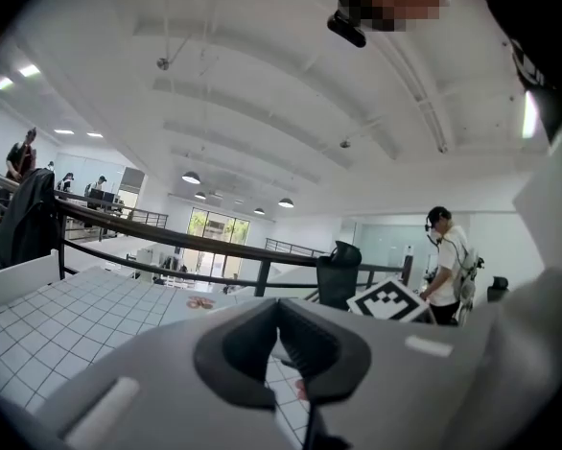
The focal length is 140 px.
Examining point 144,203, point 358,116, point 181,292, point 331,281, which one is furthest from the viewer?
point 144,203

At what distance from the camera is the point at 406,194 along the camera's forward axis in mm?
2939

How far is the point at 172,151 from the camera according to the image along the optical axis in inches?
156.08

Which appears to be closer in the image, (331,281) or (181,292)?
(181,292)

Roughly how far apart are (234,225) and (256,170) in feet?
8.490

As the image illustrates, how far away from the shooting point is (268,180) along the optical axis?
17.903ft

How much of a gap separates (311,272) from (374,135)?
3.152m

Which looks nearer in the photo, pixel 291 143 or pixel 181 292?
pixel 181 292

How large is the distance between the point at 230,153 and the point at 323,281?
456.7cm

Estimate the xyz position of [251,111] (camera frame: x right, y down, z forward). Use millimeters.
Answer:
(-608, -2486, 2674)

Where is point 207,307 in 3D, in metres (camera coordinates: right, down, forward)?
(-0.307, 0.350, 0.518)

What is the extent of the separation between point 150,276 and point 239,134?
5.798 m

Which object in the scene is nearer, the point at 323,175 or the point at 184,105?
the point at 184,105

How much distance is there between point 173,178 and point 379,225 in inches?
329.27

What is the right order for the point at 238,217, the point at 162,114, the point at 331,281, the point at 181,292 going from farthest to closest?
the point at 238,217 > the point at 162,114 > the point at 331,281 > the point at 181,292

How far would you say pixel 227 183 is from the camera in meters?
5.879

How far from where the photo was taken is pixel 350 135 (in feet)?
8.888

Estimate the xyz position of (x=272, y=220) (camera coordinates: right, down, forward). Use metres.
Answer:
(-0.381, -0.227, 6.805)

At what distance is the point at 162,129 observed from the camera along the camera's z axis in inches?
116.91

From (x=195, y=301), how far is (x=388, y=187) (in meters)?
4.520

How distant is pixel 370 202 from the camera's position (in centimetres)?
371.5

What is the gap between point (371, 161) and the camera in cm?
348.0

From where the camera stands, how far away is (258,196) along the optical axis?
647.3 cm
